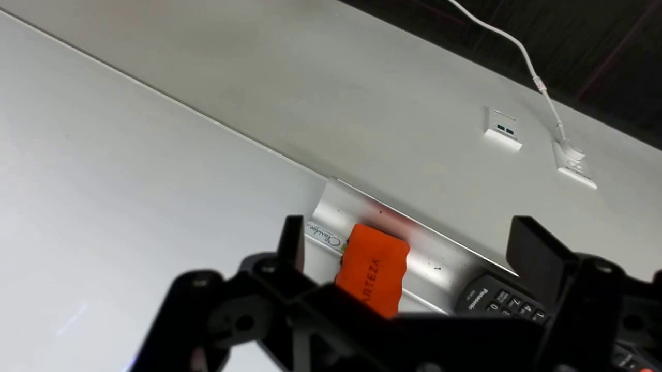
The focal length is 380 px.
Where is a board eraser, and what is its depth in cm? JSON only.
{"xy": [373, 266], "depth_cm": 32.1}
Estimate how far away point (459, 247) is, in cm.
33.6
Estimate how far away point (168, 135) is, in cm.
43.4
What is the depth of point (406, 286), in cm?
35.0
